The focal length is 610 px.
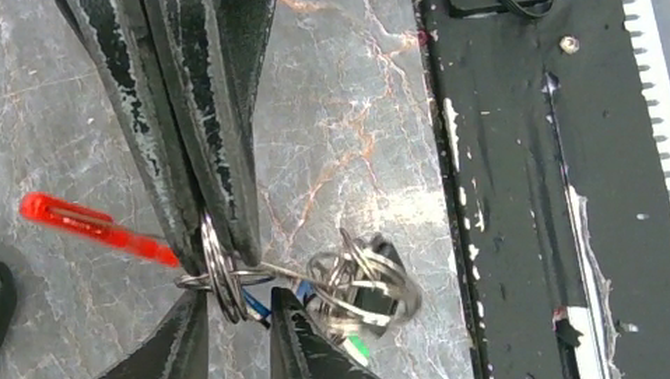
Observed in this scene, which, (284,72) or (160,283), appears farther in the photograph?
(284,72)

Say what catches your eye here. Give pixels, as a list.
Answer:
- keyring (227, 283)
- bright red fob (91, 221)

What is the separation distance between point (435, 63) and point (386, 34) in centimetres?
3.6

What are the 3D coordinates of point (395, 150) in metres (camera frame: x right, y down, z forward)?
(0.035, -0.023, 0.381)

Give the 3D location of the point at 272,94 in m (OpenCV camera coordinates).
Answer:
(-0.041, -0.060, 0.388)

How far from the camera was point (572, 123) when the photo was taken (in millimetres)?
381

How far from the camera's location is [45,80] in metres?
0.39

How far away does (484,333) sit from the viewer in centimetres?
35.6

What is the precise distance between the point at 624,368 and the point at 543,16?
210 mm

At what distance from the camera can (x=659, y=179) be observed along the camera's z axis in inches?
14.67

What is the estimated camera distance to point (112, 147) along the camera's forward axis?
14.99 inches

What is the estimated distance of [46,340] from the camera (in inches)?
13.85

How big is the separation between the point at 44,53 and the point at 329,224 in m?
0.23

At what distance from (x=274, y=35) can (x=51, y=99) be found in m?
0.16

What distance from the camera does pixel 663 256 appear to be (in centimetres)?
36.3

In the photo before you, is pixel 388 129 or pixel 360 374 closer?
pixel 360 374

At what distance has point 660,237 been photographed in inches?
14.38

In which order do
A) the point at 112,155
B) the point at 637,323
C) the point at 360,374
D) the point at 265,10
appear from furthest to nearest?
the point at 112,155
the point at 637,323
the point at 265,10
the point at 360,374
